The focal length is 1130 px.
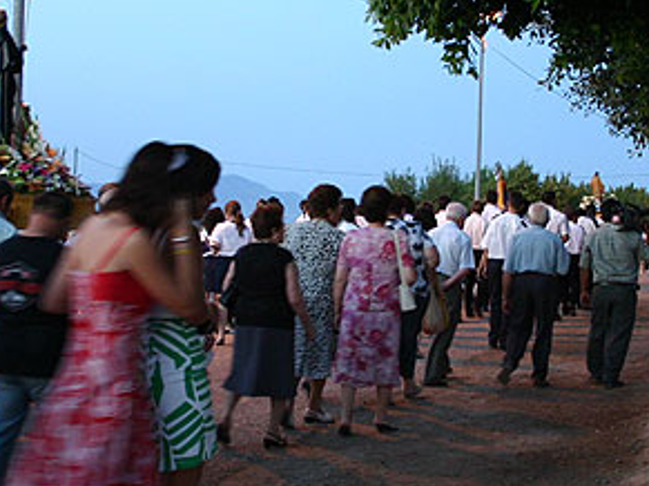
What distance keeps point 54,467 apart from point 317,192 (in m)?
6.12

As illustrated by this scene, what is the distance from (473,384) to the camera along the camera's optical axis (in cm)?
1276

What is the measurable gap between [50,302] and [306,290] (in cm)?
560

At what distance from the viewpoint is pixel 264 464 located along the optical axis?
8448 millimetres

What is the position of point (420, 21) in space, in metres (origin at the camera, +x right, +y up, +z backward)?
(0.71, 1.64, -8.39)

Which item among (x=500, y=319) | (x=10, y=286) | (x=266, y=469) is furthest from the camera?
(x=500, y=319)

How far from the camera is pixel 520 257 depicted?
1250 centimetres

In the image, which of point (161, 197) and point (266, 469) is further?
point (266, 469)

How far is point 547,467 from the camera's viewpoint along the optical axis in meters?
8.83

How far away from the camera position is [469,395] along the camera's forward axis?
12.0 m

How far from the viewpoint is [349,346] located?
9.72 m

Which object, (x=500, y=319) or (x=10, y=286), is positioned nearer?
(x=10, y=286)

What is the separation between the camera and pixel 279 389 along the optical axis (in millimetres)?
8780

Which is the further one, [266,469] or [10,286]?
[266,469]

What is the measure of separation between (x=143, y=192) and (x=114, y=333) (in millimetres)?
564

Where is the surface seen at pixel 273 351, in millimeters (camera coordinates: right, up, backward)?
(-400, -840, -8748)

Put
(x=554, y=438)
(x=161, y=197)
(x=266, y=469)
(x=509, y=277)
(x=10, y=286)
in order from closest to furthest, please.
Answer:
(x=161, y=197) < (x=10, y=286) < (x=266, y=469) < (x=554, y=438) < (x=509, y=277)

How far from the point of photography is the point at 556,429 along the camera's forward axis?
10.4m

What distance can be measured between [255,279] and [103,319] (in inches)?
179

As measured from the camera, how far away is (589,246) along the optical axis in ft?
42.2

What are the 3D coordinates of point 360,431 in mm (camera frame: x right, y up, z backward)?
(311, -1654, -9908)

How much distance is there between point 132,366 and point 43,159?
790cm

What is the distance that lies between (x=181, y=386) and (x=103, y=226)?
0.84 m
